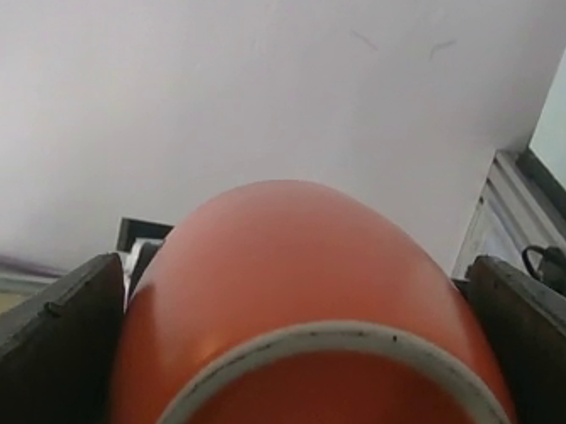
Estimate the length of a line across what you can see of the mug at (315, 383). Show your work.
Actual size ≈ 6.2 cm
Edge pixels: (112, 383), (505, 383)
Size in the image = 505 - 112 = 393 px
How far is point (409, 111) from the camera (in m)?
0.847
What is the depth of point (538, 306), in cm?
10.3
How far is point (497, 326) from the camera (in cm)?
11.7
